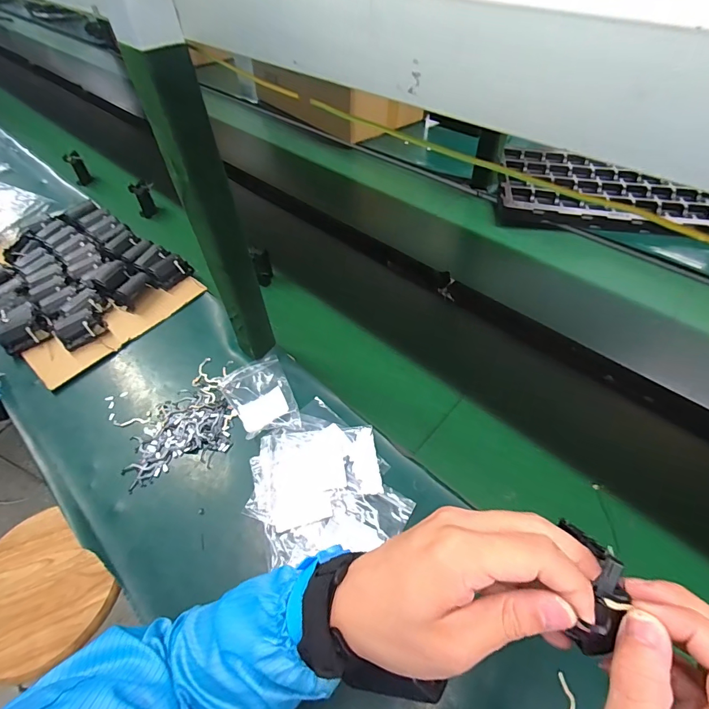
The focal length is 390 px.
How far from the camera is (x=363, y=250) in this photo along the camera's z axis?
2.662ft

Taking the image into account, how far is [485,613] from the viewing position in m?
0.205

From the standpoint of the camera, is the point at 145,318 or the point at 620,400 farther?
the point at 145,318

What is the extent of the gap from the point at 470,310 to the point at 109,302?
0.651 metres

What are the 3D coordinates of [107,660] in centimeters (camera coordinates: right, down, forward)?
(-19.2, 23.8, 30.7)

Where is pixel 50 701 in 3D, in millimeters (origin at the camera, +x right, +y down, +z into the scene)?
(-199, 227, 257)

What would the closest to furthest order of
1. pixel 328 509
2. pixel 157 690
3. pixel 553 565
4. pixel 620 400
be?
pixel 553 565 < pixel 157 690 < pixel 328 509 < pixel 620 400

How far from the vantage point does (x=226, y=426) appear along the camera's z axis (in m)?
0.563

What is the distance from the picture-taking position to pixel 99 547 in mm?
473

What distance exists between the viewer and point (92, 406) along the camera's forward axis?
59.3 cm

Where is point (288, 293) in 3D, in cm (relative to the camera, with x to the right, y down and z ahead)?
(-12.6, -11.6, 75.4)

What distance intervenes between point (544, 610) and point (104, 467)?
0.555 meters

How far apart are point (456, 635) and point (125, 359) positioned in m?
0.639

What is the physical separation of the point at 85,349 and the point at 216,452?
0.319 metres

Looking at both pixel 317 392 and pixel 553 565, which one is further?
pixel 317 392

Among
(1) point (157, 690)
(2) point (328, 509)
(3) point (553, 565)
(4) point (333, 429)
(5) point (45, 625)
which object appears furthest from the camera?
(5) point (45, 625)

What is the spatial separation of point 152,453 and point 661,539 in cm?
64.3

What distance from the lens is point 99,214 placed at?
2.708ft

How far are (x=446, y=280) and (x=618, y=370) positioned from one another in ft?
1.045

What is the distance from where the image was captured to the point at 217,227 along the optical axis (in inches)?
17.46

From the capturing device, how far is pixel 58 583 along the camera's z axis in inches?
28.44

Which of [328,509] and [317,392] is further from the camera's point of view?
[317,392]

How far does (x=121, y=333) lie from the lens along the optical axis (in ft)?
2.216
